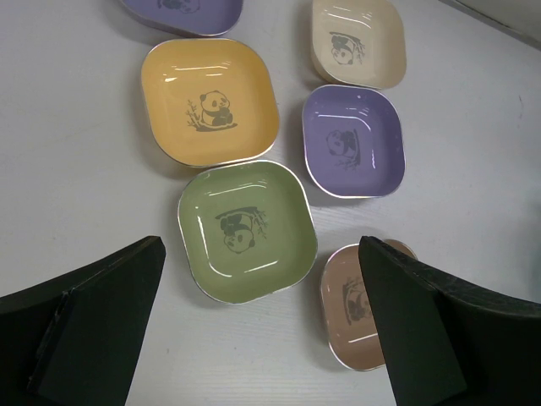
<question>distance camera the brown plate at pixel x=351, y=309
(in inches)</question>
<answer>about 16.1in</answer>
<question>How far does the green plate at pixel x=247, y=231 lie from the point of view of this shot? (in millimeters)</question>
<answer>about 380mm</answer>
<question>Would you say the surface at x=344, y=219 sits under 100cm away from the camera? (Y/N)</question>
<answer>Y</answer>
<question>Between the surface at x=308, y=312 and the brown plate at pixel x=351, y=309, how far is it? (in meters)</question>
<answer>about 0.059m</answer>
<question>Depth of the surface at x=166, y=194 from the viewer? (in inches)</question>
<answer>about 14.1in</answer>
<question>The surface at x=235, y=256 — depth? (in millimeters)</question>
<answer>about 372mm</answer>
